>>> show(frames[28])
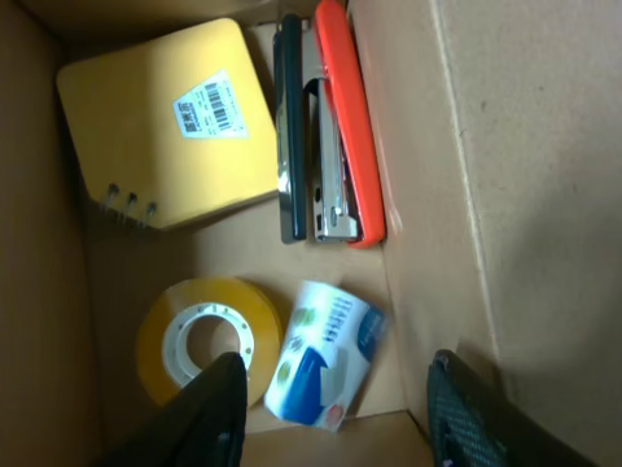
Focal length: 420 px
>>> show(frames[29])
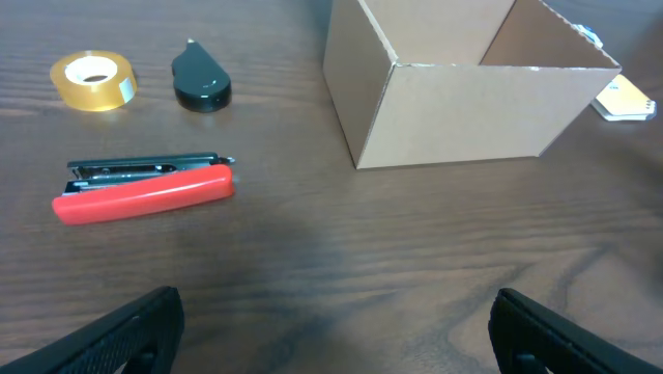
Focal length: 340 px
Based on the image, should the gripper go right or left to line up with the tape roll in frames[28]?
Left.

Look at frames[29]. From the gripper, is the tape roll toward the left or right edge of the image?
Left.

